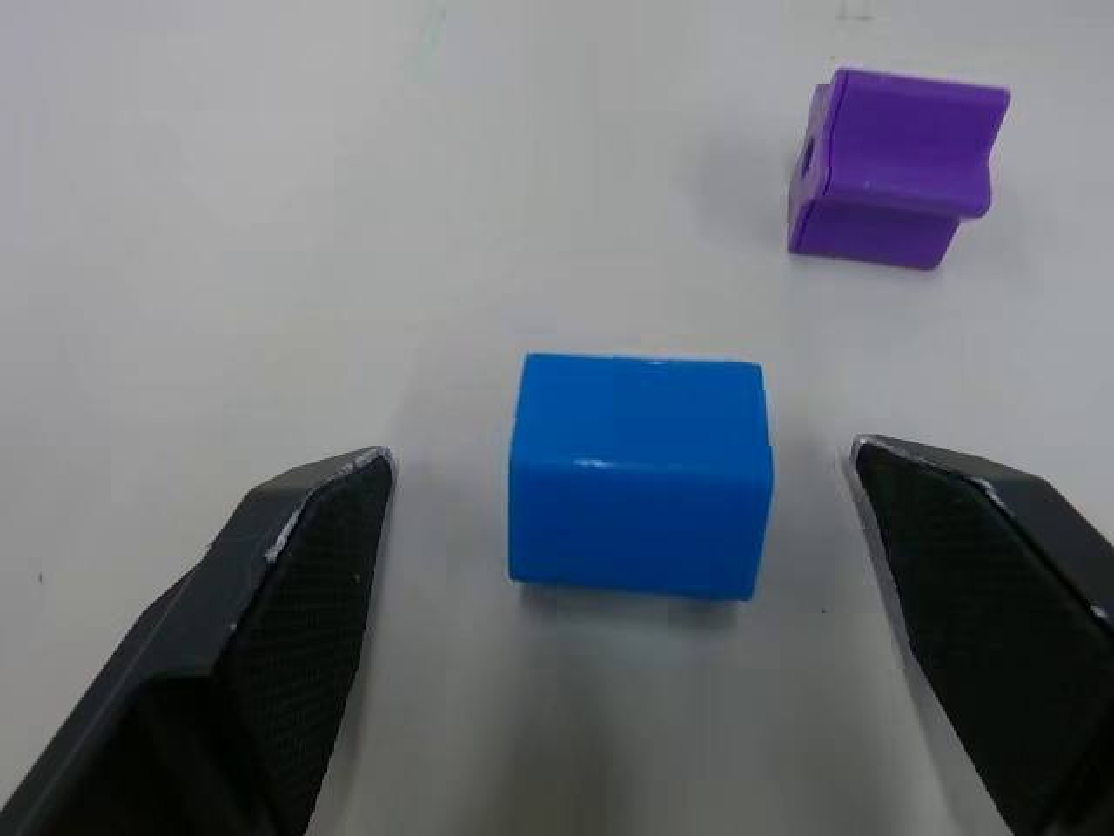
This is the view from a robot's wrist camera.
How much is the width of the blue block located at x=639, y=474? ~3.0 centimetres.
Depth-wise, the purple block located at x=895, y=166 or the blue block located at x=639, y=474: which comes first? The blue block.
